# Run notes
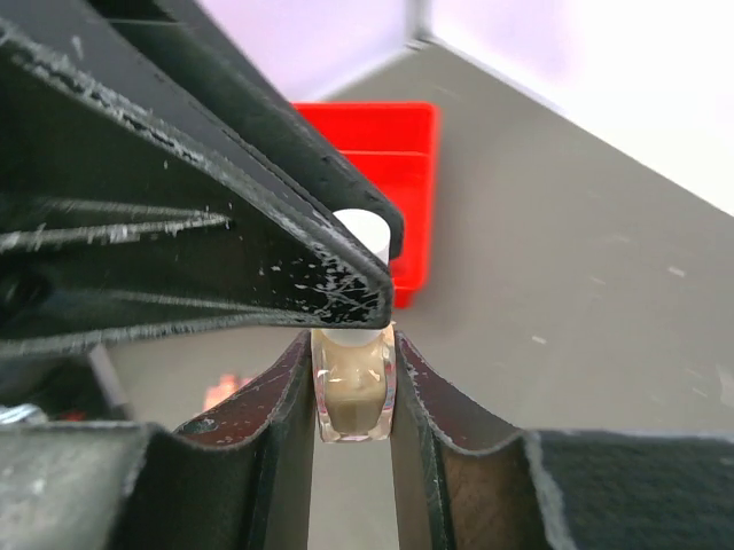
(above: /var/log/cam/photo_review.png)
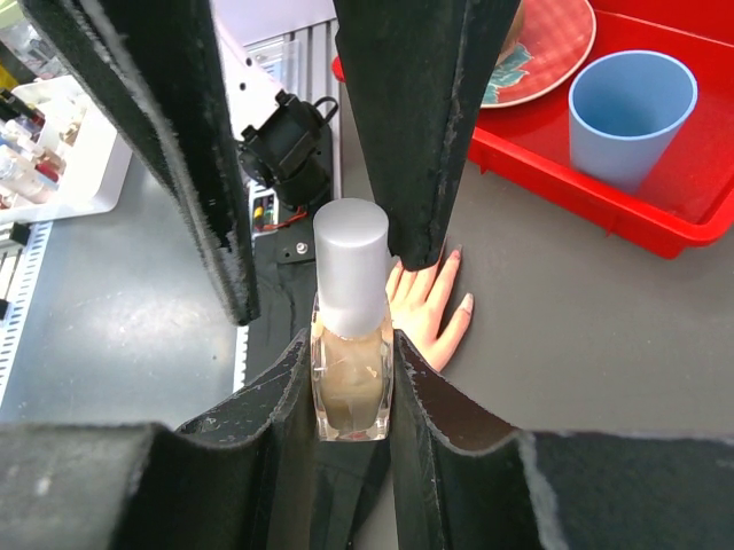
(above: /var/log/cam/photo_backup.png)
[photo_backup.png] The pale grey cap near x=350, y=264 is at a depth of 9 centimetres.
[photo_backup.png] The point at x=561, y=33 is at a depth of 53 centimetres.
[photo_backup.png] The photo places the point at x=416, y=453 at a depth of 8 centimetres.
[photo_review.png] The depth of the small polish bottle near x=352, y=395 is 11 centimetres.
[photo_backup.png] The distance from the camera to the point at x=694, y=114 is 46 centimetres.
